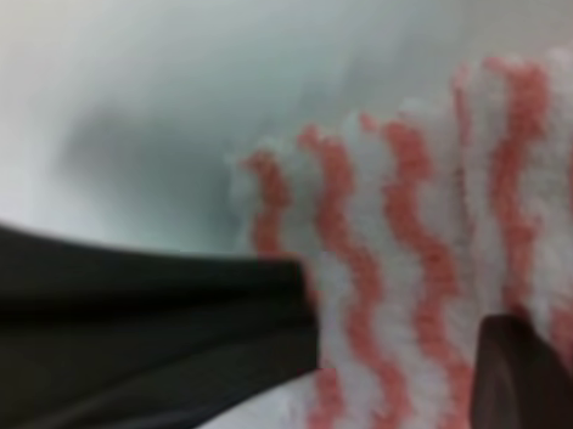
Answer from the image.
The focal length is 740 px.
Query: From where this photo was taken, how far away is the spot at (259,220)? A rough figure will do.
Result: 155 millimeters.
Query: Distance, the spot at (377,107) to the towel at pixel (416,230)? A rough figure will do.
Result: 26 millimeters.
Query: Give the depth of the spot at (11,0) relative to the camera. A rough figure will do.
Result: 184 millimeters.
Query: What's the distance from my viewpoint to the towel at pixel (416,230)? A rough figure will do.
Result: 140 millimeters.
Query: Which one is closer to the lens, the spot at (269,74) or the spot at (61,154), in this image?
Result: The spot at (269,74).
Query: Say the depth of the spot at (377,107). A rough figure will do.
Result: 146 millimeters.
